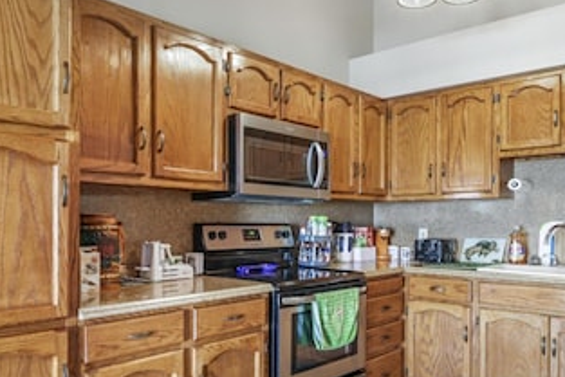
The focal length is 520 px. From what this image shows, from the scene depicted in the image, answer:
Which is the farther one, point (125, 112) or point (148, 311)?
point (125, 112)

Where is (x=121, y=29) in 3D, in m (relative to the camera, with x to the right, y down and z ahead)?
(-0.72, -0.70, 2.40)

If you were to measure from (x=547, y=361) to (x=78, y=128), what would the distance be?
8.83 feet

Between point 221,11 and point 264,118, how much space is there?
82cm

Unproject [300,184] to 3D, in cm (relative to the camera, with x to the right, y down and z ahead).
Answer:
(11, -1, 315)

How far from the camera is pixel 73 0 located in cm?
186

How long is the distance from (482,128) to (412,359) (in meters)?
1.63

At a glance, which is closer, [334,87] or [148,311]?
[148,311]

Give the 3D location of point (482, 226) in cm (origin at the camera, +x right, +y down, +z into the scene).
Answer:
(148, 29, 374)

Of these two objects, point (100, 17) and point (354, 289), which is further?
point (354, 289)

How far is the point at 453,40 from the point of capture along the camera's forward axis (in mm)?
3625

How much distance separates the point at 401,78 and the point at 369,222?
3.88 feet

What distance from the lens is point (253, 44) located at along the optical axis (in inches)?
139

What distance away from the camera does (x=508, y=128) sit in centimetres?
338

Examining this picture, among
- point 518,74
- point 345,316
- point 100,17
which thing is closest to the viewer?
point 100,17

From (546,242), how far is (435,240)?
735 millimetres

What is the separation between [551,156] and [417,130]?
918 mm

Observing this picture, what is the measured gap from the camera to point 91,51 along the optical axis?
228cm

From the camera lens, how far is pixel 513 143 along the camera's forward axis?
11.0 feet

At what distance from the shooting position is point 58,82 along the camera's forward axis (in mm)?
1780

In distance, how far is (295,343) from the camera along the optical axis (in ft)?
8.38

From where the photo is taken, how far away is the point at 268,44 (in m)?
3.64

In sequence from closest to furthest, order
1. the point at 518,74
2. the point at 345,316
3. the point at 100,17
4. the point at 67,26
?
the point at 67,26 → the point at 100,17 → the point at 345,316 → the point at 518,74
